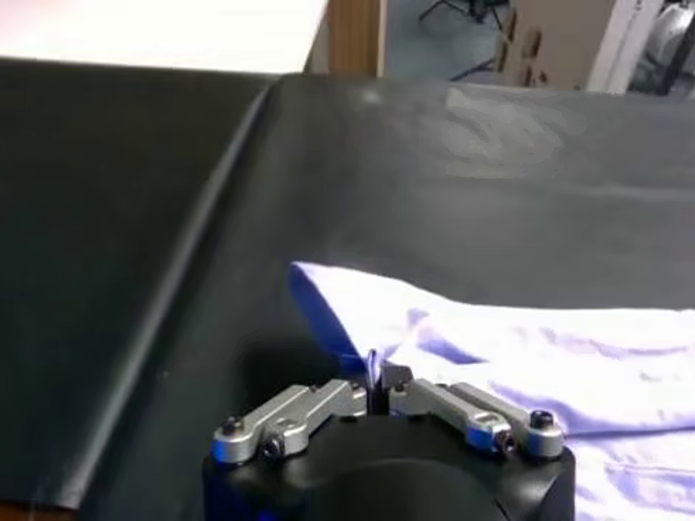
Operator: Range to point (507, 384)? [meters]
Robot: Its depth is about 0.263 meters.
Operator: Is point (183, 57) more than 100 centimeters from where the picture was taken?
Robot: No
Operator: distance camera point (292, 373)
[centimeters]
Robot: Its depth is about 29.2 centimeters.
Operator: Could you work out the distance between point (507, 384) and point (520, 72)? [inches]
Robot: They're about 62.5 inches apart.
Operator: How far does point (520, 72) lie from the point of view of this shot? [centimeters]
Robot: 158.7 centimeters, roughly.
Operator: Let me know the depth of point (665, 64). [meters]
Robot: Somewhere near 2.523 meters.
